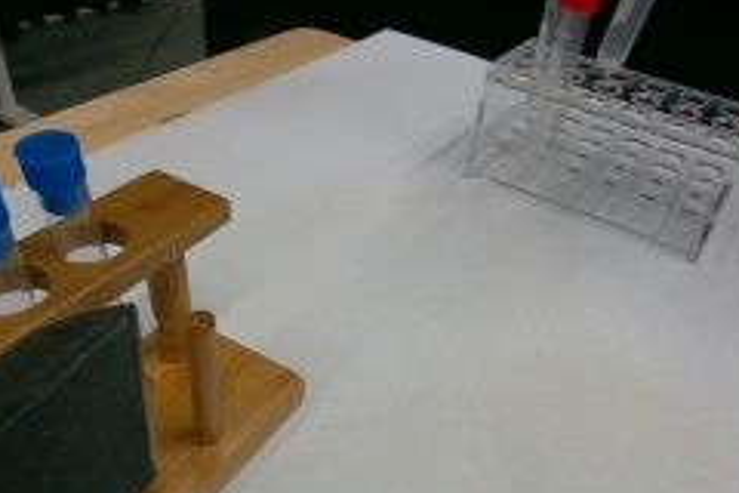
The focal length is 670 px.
If this photo were flipped top-to-bottom, on which side of centre would the wooden tube rack at (x=158, y=214) be: right or left?
left

Would the right arm have the shorter reach to the wooden tube rack at (x=158, y=214), if arms stood at the photo's left and right edges?
no

